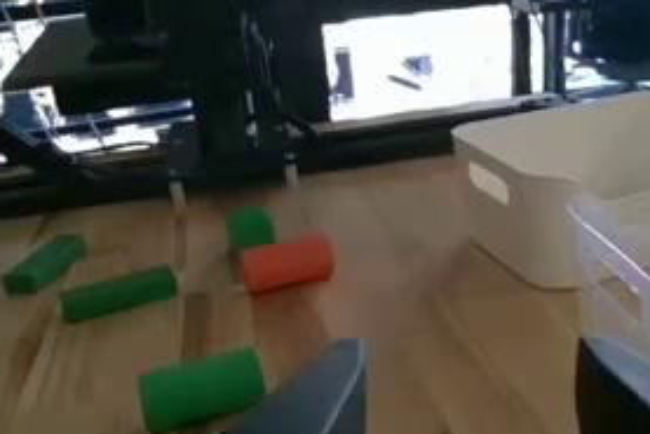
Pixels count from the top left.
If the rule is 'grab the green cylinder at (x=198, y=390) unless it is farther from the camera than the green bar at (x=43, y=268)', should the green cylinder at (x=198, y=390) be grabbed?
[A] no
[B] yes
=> [B]
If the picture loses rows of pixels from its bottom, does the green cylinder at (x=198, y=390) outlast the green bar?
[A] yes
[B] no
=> [B]
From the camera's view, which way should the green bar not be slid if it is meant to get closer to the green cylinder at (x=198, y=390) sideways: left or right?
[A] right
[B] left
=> [B]
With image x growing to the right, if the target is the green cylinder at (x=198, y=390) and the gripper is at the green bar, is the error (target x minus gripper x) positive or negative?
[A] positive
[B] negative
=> [A]
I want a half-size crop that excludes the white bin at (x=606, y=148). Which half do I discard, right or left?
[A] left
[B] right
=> [B]
